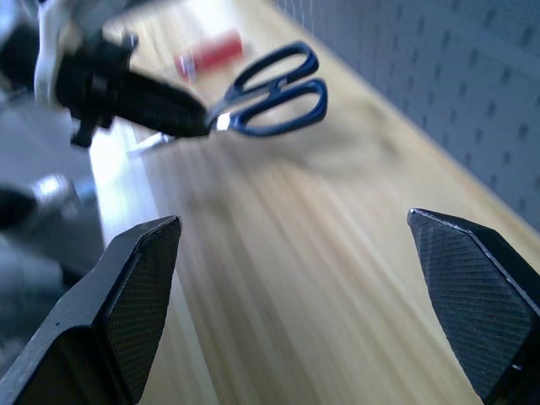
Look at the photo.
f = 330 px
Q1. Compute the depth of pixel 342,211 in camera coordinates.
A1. Its depth is about 0.252m.

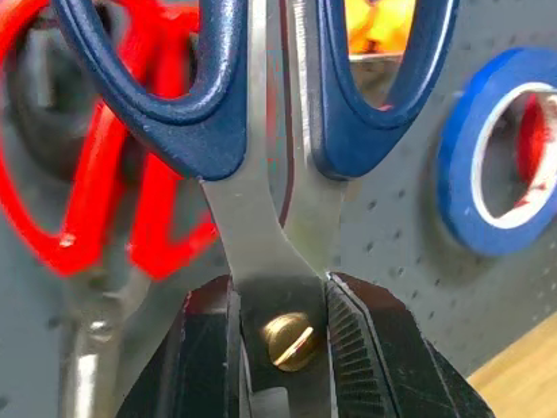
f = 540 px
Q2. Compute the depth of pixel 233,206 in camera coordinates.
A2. Its depth is about 0.087m.

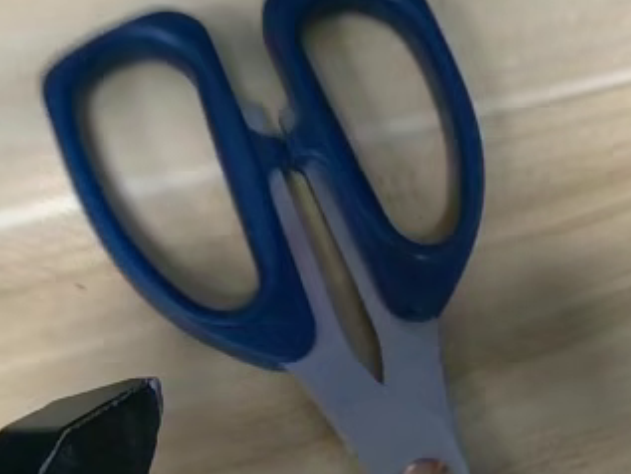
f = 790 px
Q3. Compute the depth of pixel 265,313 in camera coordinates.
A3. Its depth is about 0.145m.

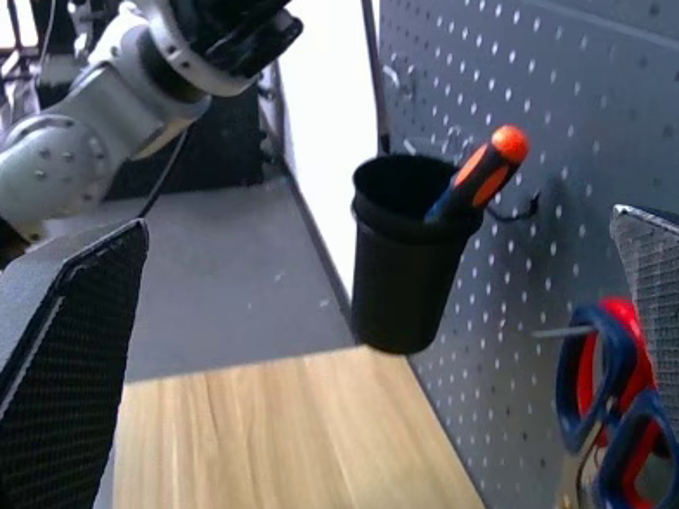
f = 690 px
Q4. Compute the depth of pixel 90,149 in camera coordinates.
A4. Its depth is about 0.346m.

